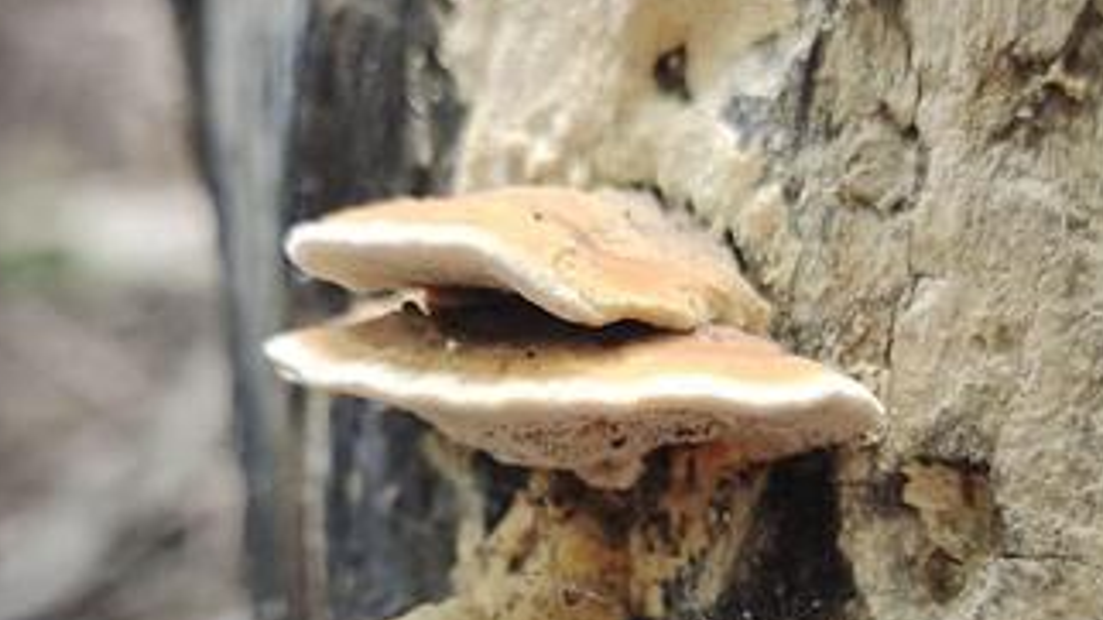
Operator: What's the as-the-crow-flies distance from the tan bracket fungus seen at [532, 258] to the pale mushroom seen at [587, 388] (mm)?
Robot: 11 mm
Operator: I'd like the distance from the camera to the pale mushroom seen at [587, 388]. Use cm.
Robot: 20.2 cm
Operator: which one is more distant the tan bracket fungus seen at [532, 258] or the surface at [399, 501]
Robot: The surface at [399, 501]
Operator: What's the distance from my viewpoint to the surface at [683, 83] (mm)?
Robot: 243 mm
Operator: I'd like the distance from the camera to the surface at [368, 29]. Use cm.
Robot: 28.2 cm
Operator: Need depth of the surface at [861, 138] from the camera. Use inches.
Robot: 8.9 in
